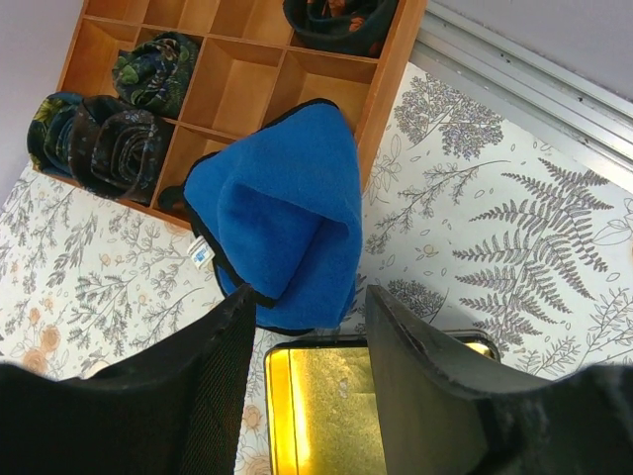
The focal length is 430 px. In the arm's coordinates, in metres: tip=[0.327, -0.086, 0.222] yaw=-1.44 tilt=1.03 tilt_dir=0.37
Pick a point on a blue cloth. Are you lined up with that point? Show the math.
Blue cloth: at (273, 198)
Going straight down, the gripper lands at: (410, 291)
Gap right in the image ≈ -0.075 m
Gap up in the image ≈ 0.063 m
Image right, in the arm's axes = (cos(yaw), sin(yaw)) = (cos(-1.44), sin(-1.44)) = (0.130, -0.991)
Image up, in the arm's axes = (-sin(yaw), cos(yaw)) = (0.991, 0.130)
Move = gap right × image right + gap up × image up = -0.075 × (0.130, -0.991) + 0.063 × (0.991, 0.130) = (0.053, 0.083) m
Goal = tip + move = (0.327, -0.086) + (0.053, 0.083) = (0.380, -0.003) m
Length of the move = √(0.053² + 0.083²) = 0.098 m
Lined up (within 0.02 m)? 0.098 ≥ 0.02, so no
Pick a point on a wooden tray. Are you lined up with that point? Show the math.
Wooden tray: at (252, 53)
Going straight down, the gripper lands at: (410, 291)
Gap right in the image ≈ -0.133 m
Gap up in the image ≈ 0.218 m
Image right, in the arm's axes = (cos(yaw), sin(yaw)) = (cos(-1.44), sin(-1.44)) = (0.130, -0.991)
Image up, in the arm's axes = (-sin(yaw), cos(yaw)) = (0.991, 0.130)
Move = gap right × image right + gap up × image up = -0.133 × (0.130, -0.991) + 0.218 × (0.991, 0.130) = (0.199, 0.160) m
Goal = tip + move = (0.327, -0.086) + (0.199, 0.160) = (0.526, 0.074) m
Length of the move = √(0.199² + 0.160²) = 0.255 m
Lined up (within 0.02 m)? 0.255 ≥ 0.02, so no
